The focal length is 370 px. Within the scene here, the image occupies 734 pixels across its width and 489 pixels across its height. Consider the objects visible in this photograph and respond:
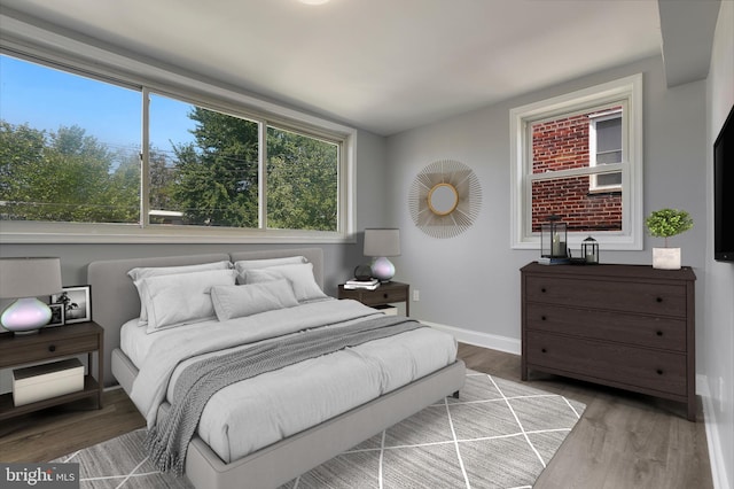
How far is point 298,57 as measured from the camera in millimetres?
2930

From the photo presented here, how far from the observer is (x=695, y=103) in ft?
9.14

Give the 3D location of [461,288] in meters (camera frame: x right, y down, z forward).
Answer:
(1.07, 0.50, 4.20)

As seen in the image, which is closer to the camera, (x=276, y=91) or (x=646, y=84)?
(x=646, y=84)

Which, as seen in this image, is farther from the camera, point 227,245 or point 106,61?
point 227,245

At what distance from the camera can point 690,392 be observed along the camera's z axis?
235 centimetres

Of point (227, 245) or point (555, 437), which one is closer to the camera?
point (555, 437)

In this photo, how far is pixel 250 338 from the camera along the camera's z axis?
7.07 feet

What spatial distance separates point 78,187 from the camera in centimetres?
272

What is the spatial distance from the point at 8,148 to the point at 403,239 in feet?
12.2

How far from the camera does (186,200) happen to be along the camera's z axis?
10.7 feet

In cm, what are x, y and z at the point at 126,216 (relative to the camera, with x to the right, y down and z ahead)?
(-191, -22, 295)

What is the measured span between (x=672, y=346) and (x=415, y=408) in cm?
175

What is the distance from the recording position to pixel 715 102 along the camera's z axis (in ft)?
7.22

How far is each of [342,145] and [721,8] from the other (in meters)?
3.43

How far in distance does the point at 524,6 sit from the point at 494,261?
7.70 ft

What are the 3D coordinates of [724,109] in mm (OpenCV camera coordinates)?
(1705, -643, 1771)

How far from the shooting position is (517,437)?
7.09 ft

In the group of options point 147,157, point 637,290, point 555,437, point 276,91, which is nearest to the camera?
point 555,437

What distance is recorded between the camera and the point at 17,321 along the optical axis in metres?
2.21

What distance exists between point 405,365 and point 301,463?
78 centimetres

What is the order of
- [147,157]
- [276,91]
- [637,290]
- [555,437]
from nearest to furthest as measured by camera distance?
1. [555,437]
2. [637,290]
3. [147,157]
4. [276,91]

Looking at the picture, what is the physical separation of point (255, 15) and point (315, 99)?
1.39m
